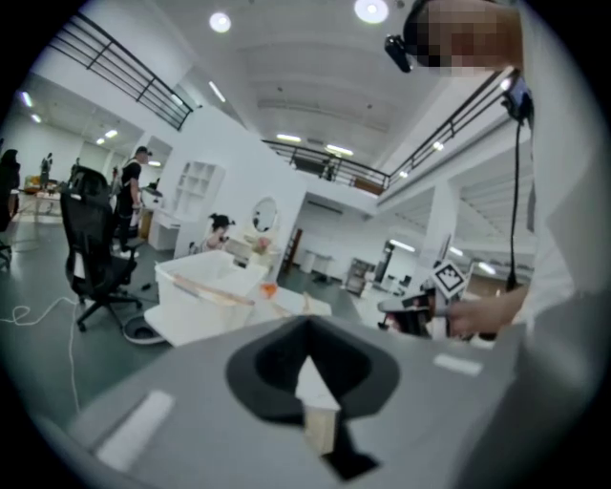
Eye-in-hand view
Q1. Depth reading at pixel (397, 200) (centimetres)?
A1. 249

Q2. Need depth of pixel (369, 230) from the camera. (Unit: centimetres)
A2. 467

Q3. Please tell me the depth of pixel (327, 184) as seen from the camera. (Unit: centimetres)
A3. 360

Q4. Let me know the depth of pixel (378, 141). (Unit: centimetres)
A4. 443

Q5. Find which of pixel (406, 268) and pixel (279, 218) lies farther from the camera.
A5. pixel (406, 268)

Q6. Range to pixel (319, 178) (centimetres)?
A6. 399

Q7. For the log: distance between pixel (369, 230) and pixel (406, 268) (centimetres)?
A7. 223

